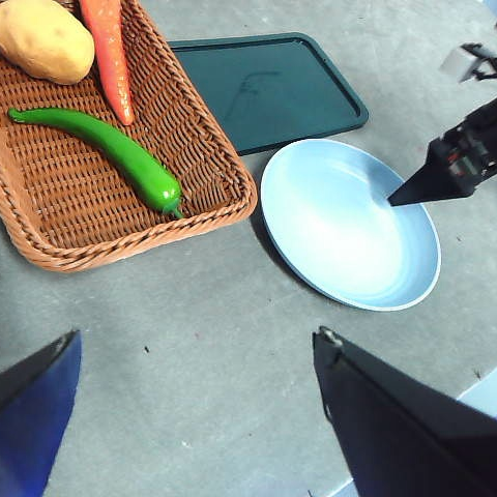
The fingertips will meet the potato after a gripper-frame move of 13 cm left, 10 cm up and 32 cm forward.
Relative to the jaws, the side-to-side position of the pepper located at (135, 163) is 5 cm left.
The gripper's vertical error to the carrot, expressed in its own frame, is 9 cm up.
